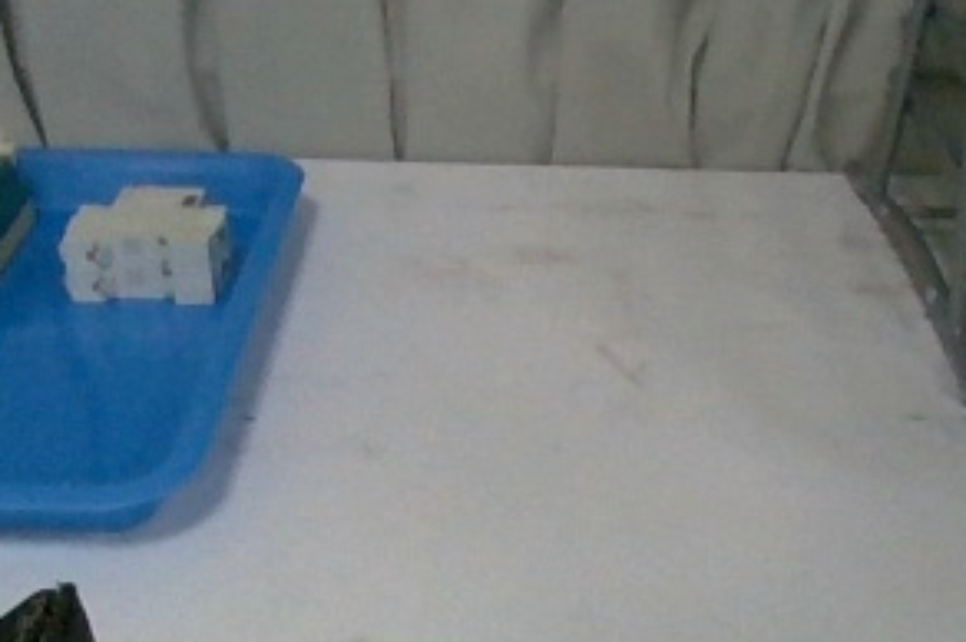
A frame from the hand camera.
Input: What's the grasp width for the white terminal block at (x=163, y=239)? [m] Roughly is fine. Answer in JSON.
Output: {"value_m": 0.08}
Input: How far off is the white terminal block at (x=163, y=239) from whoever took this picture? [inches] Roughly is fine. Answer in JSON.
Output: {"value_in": 25}
